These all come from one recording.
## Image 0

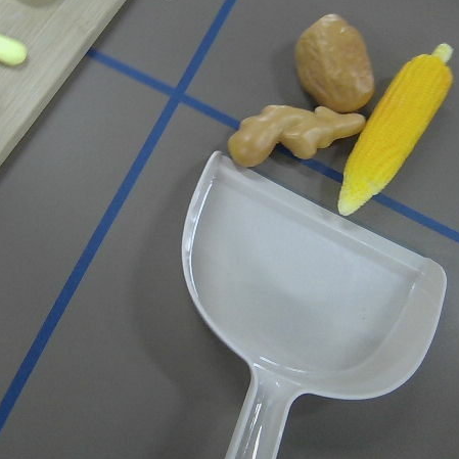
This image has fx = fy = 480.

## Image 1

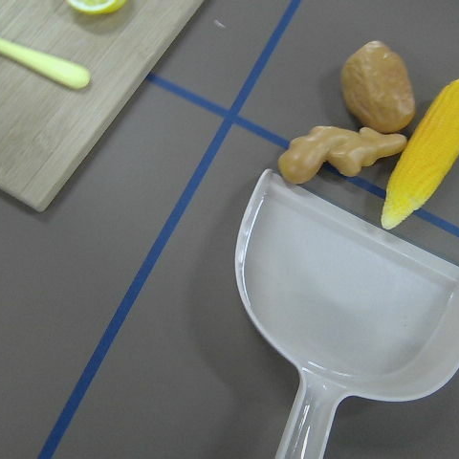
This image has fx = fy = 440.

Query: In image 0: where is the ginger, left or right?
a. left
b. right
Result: b
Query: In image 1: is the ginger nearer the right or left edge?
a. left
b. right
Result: b
